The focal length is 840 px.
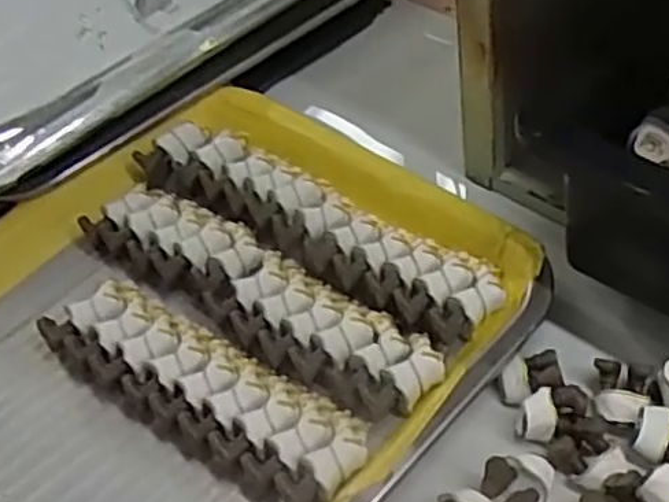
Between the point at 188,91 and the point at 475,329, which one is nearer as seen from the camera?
the point at 475,329

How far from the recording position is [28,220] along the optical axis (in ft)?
1.508

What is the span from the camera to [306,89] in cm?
53.9

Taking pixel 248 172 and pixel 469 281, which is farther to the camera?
pixel 248 172

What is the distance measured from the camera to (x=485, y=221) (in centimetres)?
40.2

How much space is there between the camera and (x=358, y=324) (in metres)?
0.374

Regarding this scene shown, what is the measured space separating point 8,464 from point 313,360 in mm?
139

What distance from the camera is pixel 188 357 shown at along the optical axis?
37.8cm

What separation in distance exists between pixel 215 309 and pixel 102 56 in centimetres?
22.7

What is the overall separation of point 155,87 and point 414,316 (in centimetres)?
22.3

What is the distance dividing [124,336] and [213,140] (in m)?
0.131

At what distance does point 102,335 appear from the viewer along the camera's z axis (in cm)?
39.0

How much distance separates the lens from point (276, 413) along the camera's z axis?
0.351 metres

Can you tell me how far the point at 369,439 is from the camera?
1.153 feet

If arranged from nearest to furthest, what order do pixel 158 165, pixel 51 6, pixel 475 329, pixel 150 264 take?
pixel 475 329 → pixel 150 264 → pixel 158 165 → pixel 51 6

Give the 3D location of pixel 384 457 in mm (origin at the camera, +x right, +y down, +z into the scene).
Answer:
(20, 83, 331)

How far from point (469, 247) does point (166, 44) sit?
245mm

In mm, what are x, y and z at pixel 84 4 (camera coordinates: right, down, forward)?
(-162, -160, 579)

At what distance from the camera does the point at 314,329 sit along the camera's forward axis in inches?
14.73

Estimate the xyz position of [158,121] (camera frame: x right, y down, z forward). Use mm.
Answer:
(-97, -72, 487)

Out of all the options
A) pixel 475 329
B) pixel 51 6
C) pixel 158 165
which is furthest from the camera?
pixel 51 6

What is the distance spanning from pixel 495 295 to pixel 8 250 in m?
0.256

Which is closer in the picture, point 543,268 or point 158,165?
point 543,268
